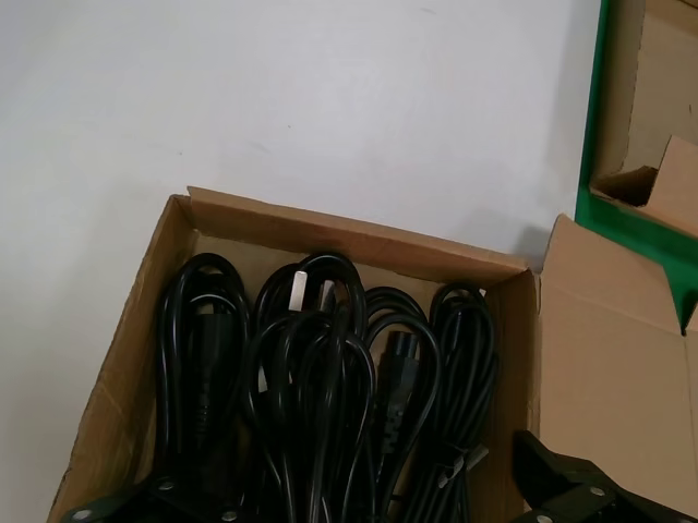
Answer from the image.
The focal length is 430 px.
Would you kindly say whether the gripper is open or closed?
It is open.
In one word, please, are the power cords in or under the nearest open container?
In
I'd like the distance from the camera to the spot at pixel x=677, y=153. [m] No need to be exact.
I'd say 0.27m.
If I'm looking through this camera, how far away is the spot at x=360, y=243 in m? No need to be exact.
Estimated at 0.22m.
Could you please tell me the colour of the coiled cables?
The coiled cables are black.
